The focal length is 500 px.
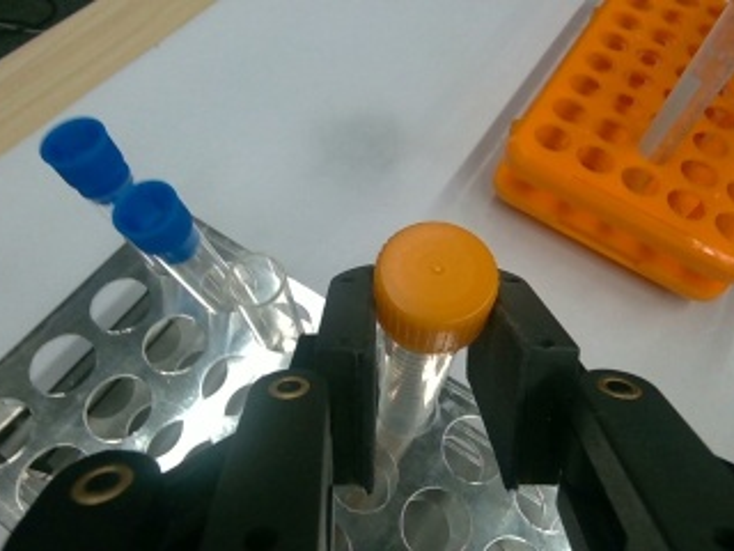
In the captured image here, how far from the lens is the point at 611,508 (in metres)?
0.060

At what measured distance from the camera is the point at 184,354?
154mm

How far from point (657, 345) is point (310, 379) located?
22.7 centimetres

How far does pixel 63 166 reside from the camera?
121mm

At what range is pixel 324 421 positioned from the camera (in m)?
0.064

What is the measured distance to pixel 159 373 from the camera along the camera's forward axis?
15.1 centimetres

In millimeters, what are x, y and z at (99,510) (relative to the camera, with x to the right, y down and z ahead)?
(-28, 25, 53)

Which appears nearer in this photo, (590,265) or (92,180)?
(92,180)

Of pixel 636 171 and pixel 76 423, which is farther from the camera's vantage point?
pixel 636 171

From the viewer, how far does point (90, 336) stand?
0.156 metres

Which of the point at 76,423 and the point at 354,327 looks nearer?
the point at 354,327

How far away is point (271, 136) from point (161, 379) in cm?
18.4

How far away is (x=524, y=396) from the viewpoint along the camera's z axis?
0.075 metres

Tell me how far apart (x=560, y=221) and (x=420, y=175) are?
82 millimetres

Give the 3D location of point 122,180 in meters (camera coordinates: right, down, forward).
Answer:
(-0.064, -0.025, 0.132)

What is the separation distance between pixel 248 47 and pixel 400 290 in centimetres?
30.4

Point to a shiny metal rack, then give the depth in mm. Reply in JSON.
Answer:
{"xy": [76, 379], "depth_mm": 150}

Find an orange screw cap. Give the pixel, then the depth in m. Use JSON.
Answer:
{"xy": [436, 285], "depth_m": 0.084}

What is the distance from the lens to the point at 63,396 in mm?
147
